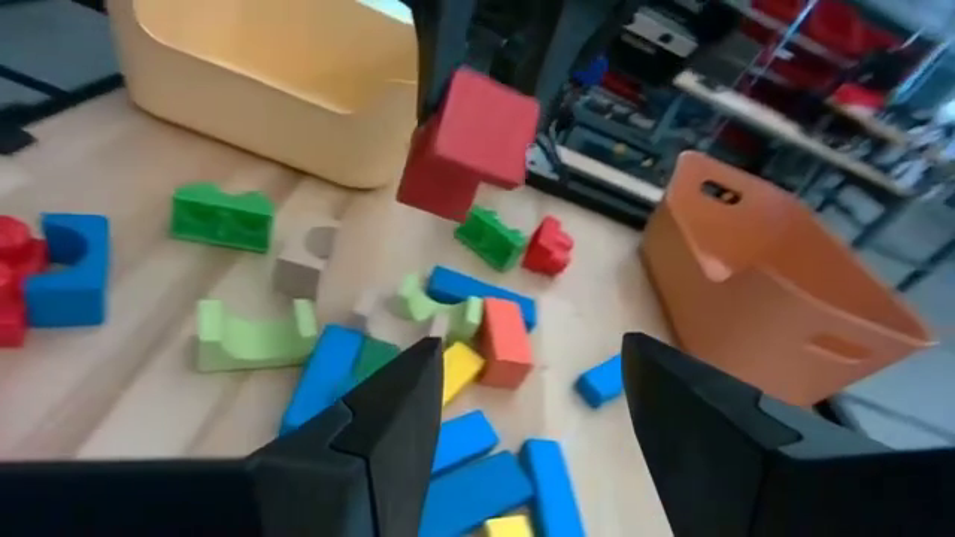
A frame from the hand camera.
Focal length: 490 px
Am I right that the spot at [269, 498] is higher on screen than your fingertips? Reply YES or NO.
NO.
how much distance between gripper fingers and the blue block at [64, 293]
About 25.7 cm.
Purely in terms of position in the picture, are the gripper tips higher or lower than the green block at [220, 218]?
Lower.
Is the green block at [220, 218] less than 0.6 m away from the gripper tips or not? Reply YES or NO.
YES
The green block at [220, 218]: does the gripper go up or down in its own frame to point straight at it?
Down.
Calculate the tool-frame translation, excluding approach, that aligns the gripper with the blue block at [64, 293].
22.1 cm left, 4.0 cm down.
